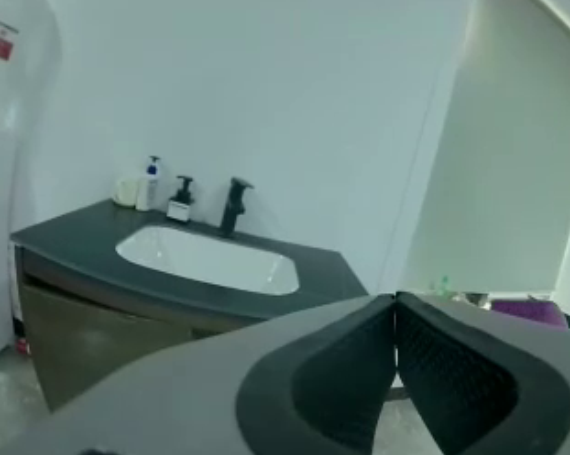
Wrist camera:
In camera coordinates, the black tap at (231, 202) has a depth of 37.1 in.
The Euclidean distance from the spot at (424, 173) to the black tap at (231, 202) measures 30.1 in.
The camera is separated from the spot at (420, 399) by 3.7 in.
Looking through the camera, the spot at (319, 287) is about 30.1 in away.
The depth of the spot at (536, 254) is 54.5 in.
